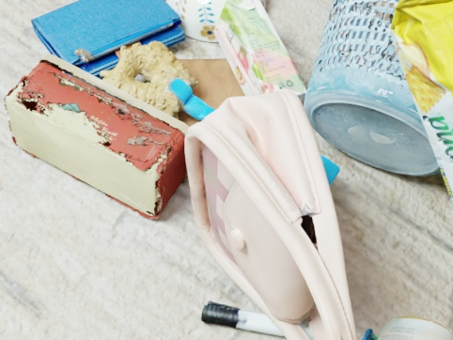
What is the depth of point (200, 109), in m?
0.804
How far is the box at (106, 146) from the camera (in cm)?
79.9
